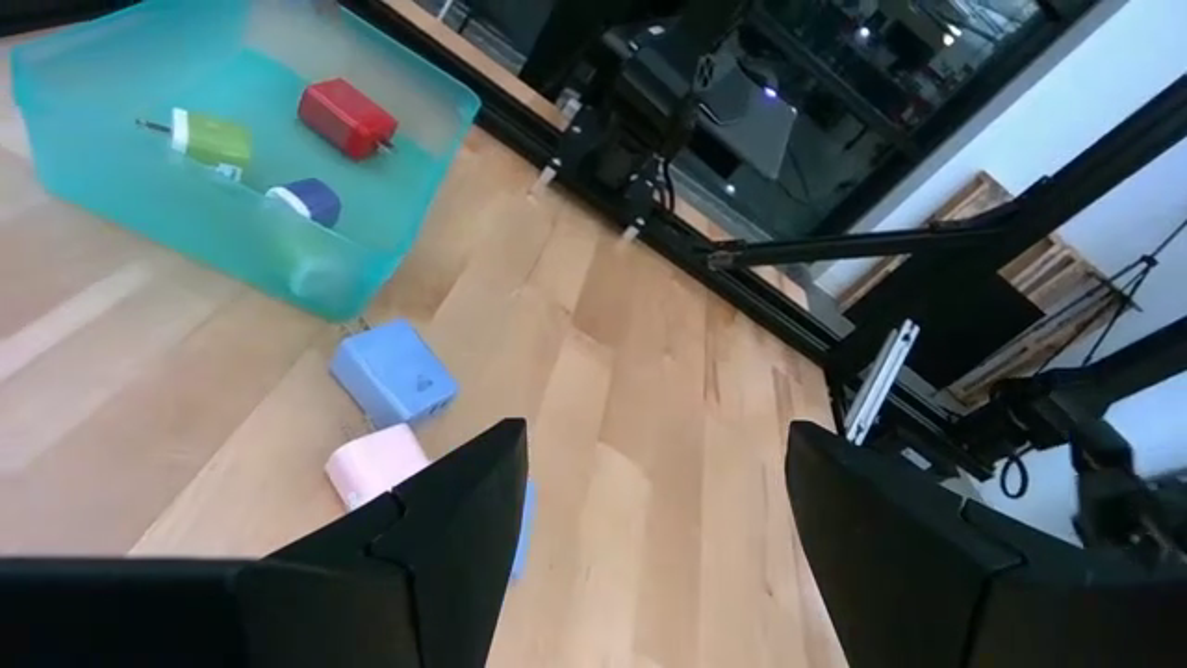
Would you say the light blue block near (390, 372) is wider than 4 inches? no
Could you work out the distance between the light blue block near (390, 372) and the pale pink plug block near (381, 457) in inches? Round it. 2
